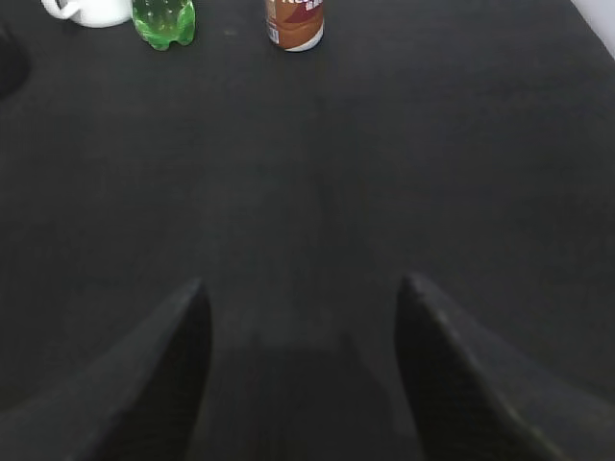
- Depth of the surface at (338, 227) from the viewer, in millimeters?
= 330
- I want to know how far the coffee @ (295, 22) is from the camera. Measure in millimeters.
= 410
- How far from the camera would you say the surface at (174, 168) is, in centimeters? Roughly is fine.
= 37
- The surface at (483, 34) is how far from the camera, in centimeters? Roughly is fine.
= 45
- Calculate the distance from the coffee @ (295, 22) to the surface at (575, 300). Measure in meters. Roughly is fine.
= 0.30
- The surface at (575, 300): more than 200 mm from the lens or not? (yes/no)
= Yes
